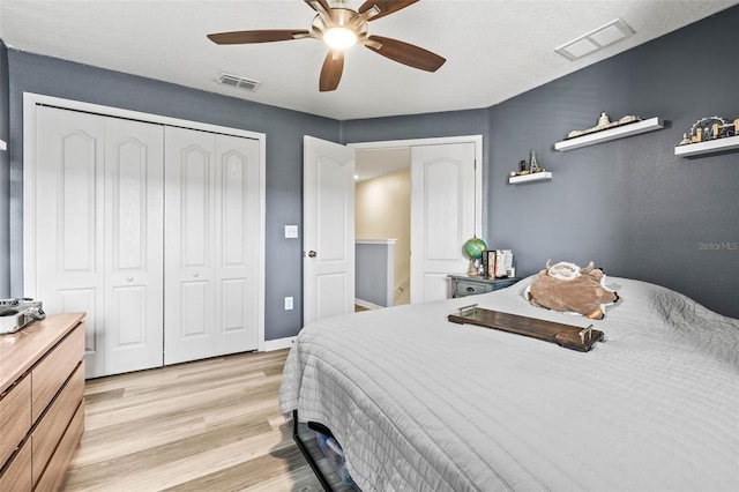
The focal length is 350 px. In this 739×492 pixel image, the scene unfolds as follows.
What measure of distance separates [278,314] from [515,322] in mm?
2462

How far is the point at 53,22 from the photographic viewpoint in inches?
83.2

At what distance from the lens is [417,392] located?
3.22ft

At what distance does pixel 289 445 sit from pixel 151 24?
8.55 ft

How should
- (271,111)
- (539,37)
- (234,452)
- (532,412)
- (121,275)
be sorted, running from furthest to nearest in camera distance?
(271,111), (121,275), (539,37), (234,452), (532,412)

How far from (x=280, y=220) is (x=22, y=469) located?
2.54 metres

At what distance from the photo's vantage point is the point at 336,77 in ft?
6.97

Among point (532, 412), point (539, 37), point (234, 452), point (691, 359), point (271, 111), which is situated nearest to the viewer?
point (532, 412)

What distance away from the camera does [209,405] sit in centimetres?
229

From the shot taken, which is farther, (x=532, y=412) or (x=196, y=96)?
(x=196, y=96)

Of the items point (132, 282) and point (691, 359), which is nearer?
point (691, 359)

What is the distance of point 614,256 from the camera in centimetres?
247

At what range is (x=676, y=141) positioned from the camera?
85.0 inches

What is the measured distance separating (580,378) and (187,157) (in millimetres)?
3173

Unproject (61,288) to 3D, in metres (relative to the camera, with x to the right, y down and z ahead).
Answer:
(-2.28, 0.31, 2.57)

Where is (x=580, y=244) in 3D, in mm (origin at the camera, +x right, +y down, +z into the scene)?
(1638, -13, 2701)

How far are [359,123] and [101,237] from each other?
8.52 ft

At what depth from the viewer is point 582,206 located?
8.84 feet

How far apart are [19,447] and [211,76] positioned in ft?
8.66

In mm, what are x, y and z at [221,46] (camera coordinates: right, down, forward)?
(-1010, -1355, 2365)

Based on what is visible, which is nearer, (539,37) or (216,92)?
(539,37)

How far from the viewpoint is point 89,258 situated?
2656mm

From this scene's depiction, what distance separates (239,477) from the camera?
1618mm
